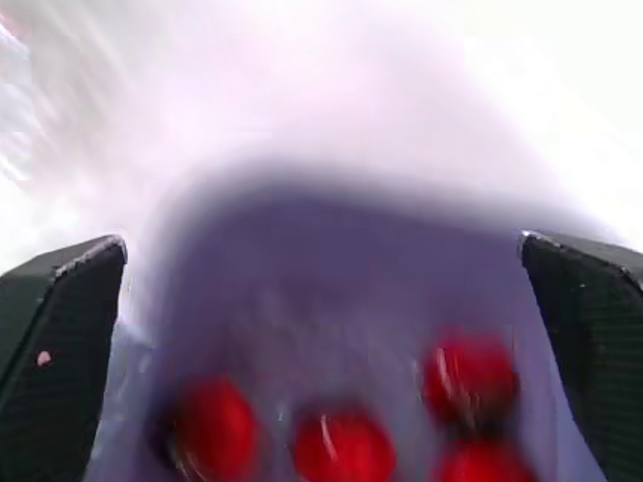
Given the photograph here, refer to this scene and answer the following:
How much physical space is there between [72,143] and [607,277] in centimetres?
20.0

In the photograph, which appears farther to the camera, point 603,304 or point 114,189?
point 114,189

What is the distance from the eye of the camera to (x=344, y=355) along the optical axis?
8.02 inches

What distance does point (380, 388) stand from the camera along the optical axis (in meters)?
0.201

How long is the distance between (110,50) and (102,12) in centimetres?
2.1

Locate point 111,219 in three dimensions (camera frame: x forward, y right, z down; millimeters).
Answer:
(215, -78, -8)

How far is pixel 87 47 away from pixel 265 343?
0.146 m

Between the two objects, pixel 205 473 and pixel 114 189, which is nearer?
pixel 205 473

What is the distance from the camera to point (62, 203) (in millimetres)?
213

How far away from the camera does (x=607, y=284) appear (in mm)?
81

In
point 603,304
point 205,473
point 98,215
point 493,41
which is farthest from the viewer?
point 493,41

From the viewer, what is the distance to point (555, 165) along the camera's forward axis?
25.9 centimetres

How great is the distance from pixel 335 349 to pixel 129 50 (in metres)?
0.152

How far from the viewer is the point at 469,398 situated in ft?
0.603

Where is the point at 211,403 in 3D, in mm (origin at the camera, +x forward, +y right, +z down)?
(176, -33, 48)

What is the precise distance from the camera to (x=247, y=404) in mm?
187

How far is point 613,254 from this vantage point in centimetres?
8.5

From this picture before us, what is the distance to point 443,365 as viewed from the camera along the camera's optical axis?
0.189 meters

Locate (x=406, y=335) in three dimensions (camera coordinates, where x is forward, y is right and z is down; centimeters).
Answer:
(20.6, 2.9, 3.2)

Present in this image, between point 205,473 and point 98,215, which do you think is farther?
point 98,215

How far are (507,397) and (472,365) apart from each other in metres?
0.014

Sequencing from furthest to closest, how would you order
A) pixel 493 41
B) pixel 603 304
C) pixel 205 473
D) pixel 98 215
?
pixel 493 41, pixel 98 215, pixel 205 473, pixel 603 304

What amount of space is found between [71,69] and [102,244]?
170 millimetres
